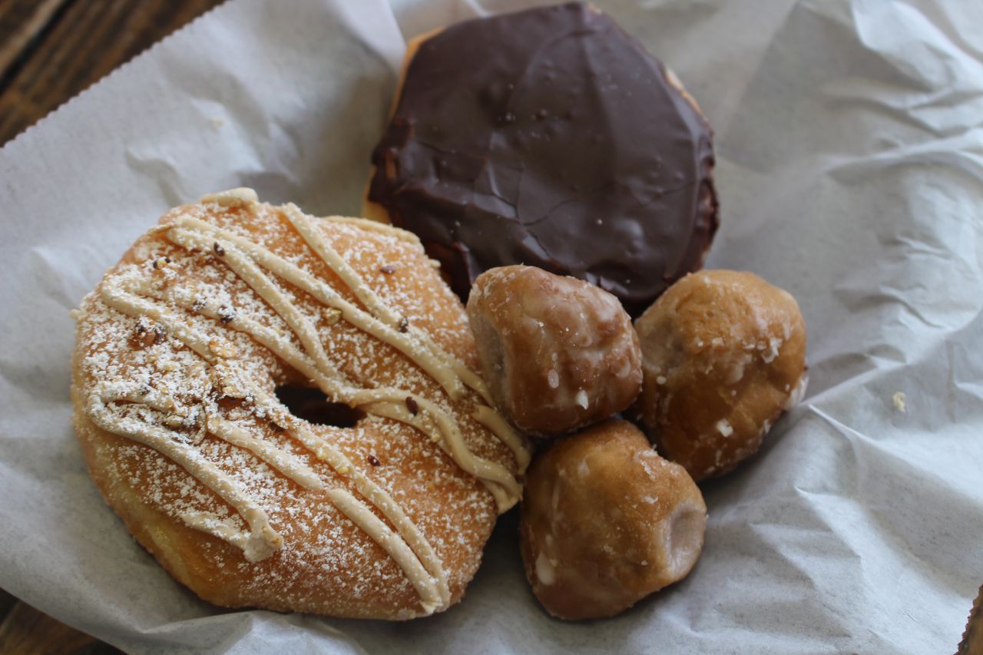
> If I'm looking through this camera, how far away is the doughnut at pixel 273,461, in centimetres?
Looks like 24.1 centimetres.
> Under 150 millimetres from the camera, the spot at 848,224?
No.
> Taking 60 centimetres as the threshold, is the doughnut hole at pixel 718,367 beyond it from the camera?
No.
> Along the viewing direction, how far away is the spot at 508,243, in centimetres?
It's about 27.8 centimetres away.
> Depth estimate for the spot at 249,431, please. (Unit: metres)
Maybe 0.244 metres.
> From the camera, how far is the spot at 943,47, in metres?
About 0.307 metres.
